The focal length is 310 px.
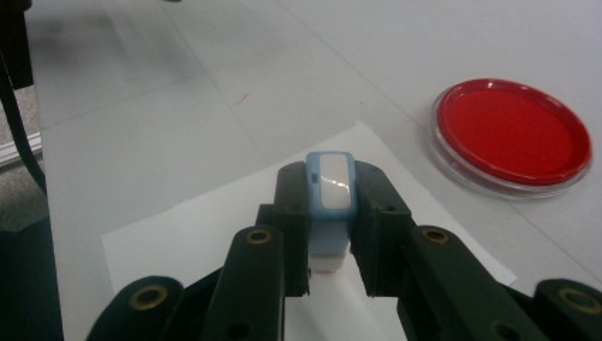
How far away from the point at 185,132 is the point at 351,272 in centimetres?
12.3

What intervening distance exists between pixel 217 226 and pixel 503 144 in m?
0.15

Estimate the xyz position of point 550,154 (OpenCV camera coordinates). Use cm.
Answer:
(12.8, -0.8, 15.6)

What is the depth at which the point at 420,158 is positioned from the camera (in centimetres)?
17.1

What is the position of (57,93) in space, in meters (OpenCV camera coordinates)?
(-0.163, -0.052, 0.205)

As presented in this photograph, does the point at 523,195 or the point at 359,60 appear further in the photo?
the point at 359,60

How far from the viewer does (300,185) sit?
8.8cm

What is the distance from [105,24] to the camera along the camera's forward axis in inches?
10.03

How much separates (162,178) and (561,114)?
0.728 feet

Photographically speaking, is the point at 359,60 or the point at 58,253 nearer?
the point at 58,253

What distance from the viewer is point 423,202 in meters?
0.15

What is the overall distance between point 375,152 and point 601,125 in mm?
141

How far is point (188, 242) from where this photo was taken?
143 mm

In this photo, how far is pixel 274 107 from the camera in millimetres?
196

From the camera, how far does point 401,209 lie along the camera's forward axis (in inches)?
2.94

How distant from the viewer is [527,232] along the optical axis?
5.71 inches

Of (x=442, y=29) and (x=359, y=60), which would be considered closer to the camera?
(x=359, y=60)

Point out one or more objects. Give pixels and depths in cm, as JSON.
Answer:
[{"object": "blue stamp", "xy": [330, 206], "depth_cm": 8.6}]
